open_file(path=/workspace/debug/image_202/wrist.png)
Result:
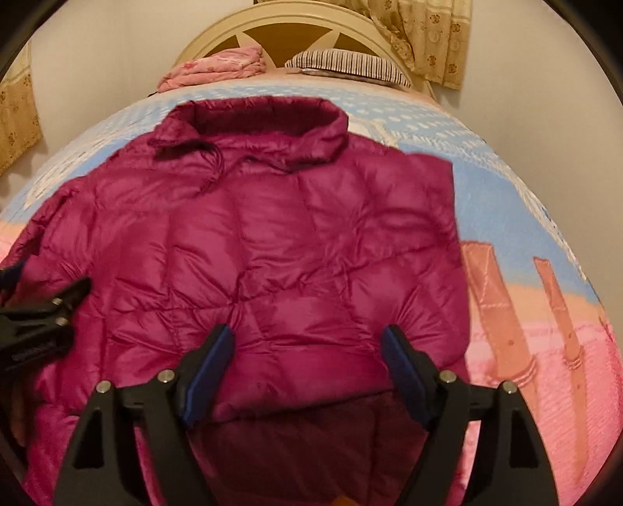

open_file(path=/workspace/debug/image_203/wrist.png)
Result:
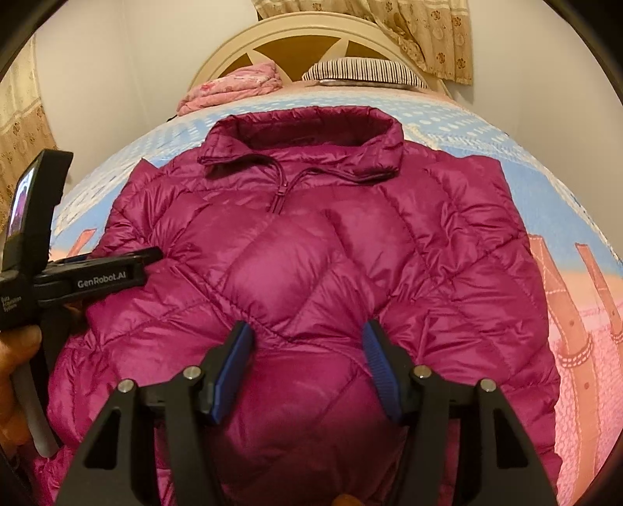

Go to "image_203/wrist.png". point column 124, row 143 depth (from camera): 1.39 m
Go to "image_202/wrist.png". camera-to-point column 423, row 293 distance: 0.12 m
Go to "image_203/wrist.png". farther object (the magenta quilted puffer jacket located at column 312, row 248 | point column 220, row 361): the magenta quilted puffer jacket located at column 312, row 248
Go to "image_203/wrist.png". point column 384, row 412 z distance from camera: 0.08 m
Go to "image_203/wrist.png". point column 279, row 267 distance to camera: 0.12 m
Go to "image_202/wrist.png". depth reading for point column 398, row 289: 0.12 m
